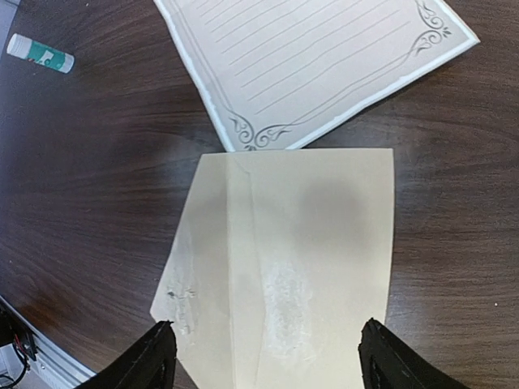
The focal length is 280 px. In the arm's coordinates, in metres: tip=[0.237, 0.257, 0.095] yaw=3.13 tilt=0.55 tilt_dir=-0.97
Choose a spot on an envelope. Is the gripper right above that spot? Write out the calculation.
Envelope: at (299, 267)
Going straight down, the gripper lands at: (310, 278)
Offset right in the image ≈ -0.007 m
Offset up in the image ≈ 0.007 m
Image right, in the arm's axes = (cos(yaw), sin(yaw)) = (cos(3.13), sin(3.13)) = (-1.000, 0.012)
Image up, in the arm's axes = (-sin(yaw), cos(yaw)) = (-0.012, -1.000)
Move = offset right · image right + offset up · image up = -0.007 · (-1.000, 0.012) + 0.007 · (-0.012, -1.000) = (0.007, -0.007) m
Goal = tip + move = (0.237, 0.257) + (0.007, -0.007) = (0.244, 0.250) m
Length of the move = √(0.007² + (-0.007)²) = 0.010 m
Lined up (within 0.02 m)? 0.010 < 0.02, so yes
